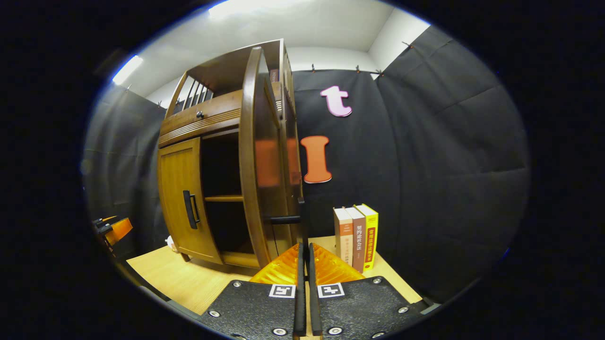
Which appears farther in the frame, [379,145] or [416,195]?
[379,145]

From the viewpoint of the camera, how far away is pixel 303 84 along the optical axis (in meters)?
0.966

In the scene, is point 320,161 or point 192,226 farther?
point 320,161

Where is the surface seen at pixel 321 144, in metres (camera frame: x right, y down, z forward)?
(0.112, -0.214, 0.946)

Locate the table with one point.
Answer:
(189, 278)

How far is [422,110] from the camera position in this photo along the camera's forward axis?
2.006 ft

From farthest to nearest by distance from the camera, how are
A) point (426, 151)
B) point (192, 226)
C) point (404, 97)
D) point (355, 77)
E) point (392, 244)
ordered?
point (355, 77)
point (392, 244)
point (404, 97)
point (426, 151)
point (192, 226)

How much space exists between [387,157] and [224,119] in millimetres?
946

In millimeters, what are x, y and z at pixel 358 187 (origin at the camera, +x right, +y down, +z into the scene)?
(353, 99, 916)

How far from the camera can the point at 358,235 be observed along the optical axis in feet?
1.361

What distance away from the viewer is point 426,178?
662 millimetres

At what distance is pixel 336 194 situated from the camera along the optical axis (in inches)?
36.88

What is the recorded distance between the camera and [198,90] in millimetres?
700

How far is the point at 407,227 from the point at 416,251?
0.707ft

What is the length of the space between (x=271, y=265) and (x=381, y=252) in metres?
1.120

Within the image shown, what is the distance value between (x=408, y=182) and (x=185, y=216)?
3.918 ft

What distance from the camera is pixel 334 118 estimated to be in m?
0.942

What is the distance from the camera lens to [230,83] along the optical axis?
76.6 cm
